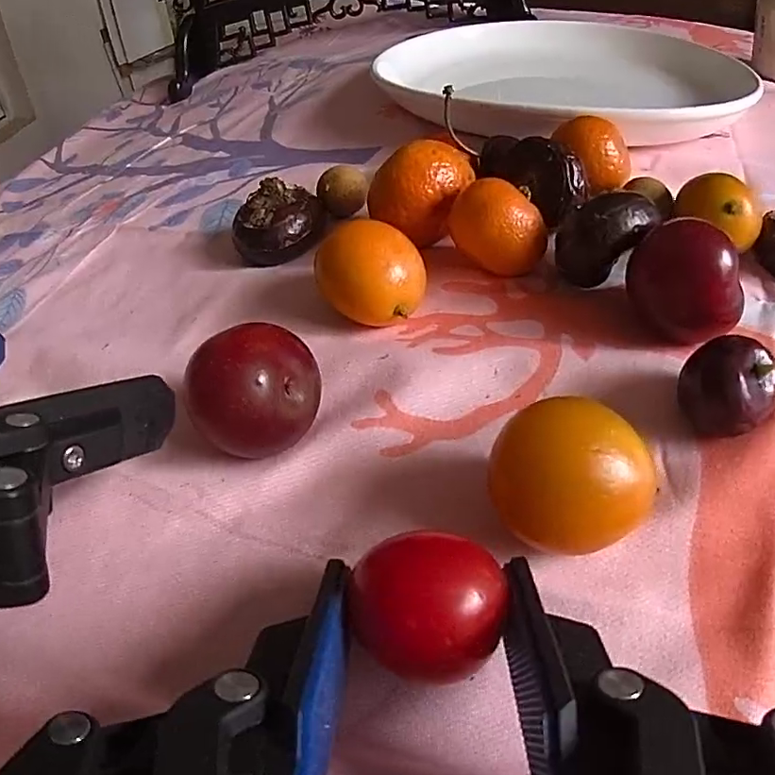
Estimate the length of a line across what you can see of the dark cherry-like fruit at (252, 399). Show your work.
Physical size ≈ 3.7 cm
Edges: (252, 323), (252, 458)
Size in pixels = 458 - 323 = 135 px
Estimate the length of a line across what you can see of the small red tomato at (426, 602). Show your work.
Physical size ≈ 2.8 cm
Edges: (411, 679), (440, 532)
Size in pixels = √((440 - 411)² + (679 - 532)²) = 150 px
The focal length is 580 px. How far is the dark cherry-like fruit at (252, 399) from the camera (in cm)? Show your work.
Depth = focal length × physical size / size in pixels = 580 × 3.7 / 135 = 15.9 cm
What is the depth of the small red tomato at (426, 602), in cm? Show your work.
Depth = focal length × physical size / size in pixels = 580 × 2.8 / 150 = 10.8 cm
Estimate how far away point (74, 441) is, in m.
0.101
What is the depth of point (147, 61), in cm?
122.0
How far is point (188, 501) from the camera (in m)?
0.157
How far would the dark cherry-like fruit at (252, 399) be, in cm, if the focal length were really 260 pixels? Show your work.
Depth = focal length × physical size / size in pixels = 260 × 3.7 / 135 = 7.1 cm
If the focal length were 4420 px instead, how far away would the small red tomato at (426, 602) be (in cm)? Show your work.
Depth = focal length × physical size / size in pixels = 4420 × 2.8 / 150 = 82.5 cm
